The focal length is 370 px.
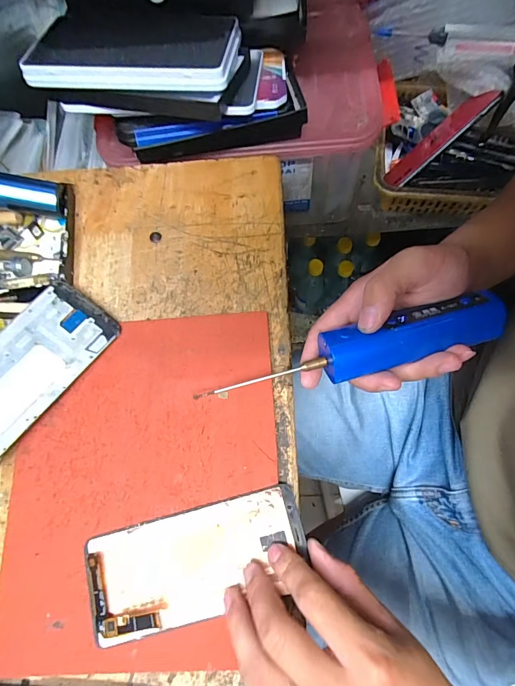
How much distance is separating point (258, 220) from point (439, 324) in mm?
183

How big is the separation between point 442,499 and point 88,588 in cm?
34.3

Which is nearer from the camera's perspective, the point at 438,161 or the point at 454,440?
the point at 454,440

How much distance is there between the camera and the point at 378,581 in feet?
1.286

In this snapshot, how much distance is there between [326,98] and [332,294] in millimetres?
483

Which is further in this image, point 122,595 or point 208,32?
point 208,32

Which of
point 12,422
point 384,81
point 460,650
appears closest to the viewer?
point 12,422

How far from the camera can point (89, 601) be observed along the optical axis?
24.5 cm

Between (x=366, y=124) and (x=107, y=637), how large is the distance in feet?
1.666

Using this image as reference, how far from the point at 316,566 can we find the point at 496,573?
243mm

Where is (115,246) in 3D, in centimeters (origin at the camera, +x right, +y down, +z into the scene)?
(-12.9, -8.5, 35.3)

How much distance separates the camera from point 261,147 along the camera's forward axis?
41.6cm

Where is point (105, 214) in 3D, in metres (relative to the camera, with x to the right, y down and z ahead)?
(-0.141, -0.117, 0.365)

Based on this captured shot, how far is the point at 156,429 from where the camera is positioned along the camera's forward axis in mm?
287

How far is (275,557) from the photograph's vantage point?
0.777ft

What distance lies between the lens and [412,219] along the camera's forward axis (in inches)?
21.35

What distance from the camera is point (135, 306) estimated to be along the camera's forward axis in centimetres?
33.0

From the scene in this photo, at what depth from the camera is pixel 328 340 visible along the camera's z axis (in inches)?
10.48

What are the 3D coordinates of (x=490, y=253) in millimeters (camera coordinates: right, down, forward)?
(186, -70, 299)

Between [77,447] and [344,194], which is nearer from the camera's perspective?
[77,447]

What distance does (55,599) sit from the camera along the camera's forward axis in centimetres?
24.7

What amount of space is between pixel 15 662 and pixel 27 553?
0.224 feet

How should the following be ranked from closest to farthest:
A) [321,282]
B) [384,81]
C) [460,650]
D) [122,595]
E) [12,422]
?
[122,595] → [12,422] → [460,650] → [384,81] → [321,282]
